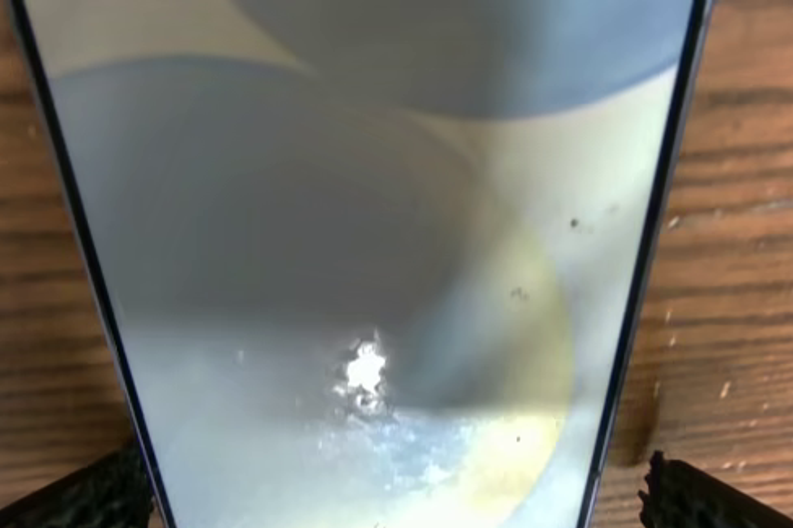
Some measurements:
> The phone near (364, 171) is the target. How far do I shift sideways and vertically to align?
0 inches to the left, 2 inches up
